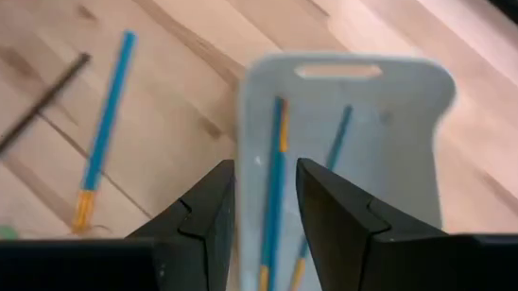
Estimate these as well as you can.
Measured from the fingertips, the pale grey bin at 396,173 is 18.2 centimetres away.
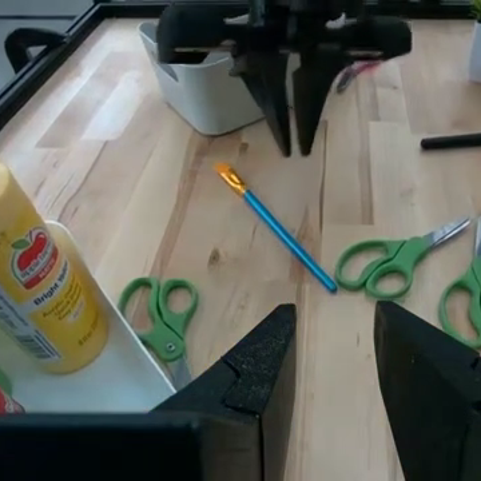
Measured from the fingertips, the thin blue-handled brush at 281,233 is 24.6 centimetres away.
